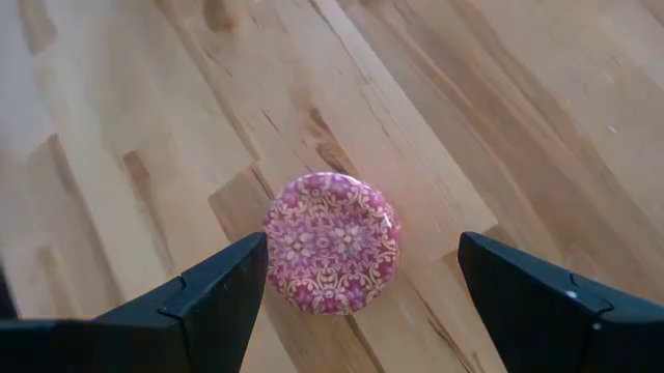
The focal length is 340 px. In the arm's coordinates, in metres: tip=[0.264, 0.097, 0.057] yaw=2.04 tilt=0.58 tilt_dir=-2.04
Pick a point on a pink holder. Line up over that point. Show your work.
Pink holder: pixel (331, 257)
Where the gripper would land: (390, 239)
Gap right in the picture ≈ -0.025 m
Gap up in the picture ≈ -0.007 m
Picture right, in the arm's axes = (cos(yaw), sin(yaw)) = (cos(2.04), sin(2.04)) = (-0.452, 0.892)
Picture up, in the arm's axes = (-sin(yaw), cos(yaw)) = (-0.892, -0.452)
Move = gap right × picture right + gap up × picture up = -0.025 × (-0.452, 0.892) + (-0.007) × (-0.892, -0.452) = (0.018, -0.019) m
Goal = tip + move = (0.264, 0.097) + (0.018, -0.019) = (0.282, 0.078) m
Length of the move = √(0.018² + (-0.019)²) = 0.026 m
Lined up already (within 0.02 m)? 0.026 ≥ 0.02, so no
